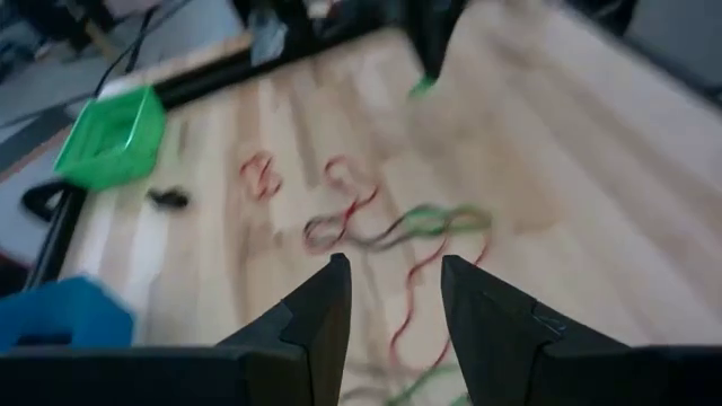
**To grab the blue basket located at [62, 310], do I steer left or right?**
Left.

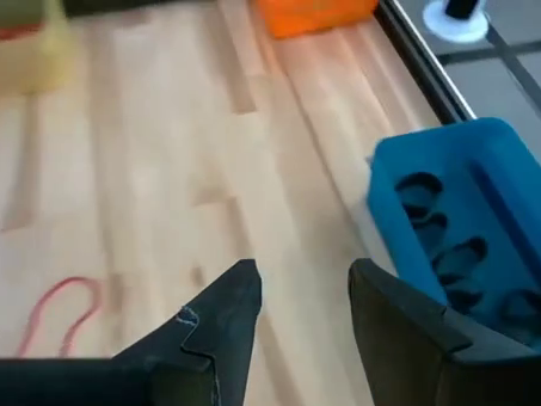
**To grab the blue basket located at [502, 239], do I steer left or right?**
Right.

